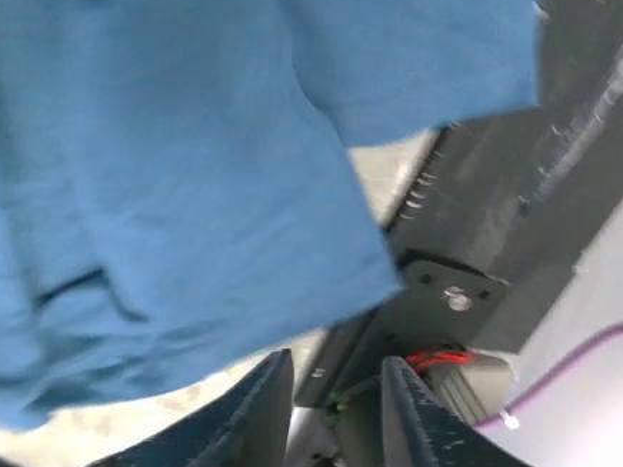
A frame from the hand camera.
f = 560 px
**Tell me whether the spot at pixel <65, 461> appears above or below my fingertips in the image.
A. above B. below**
B

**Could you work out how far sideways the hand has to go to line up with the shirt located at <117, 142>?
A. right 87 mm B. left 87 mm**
B

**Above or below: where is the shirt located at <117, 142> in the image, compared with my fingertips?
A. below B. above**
B

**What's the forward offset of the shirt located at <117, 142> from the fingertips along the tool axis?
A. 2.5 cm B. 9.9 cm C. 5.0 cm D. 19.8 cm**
B

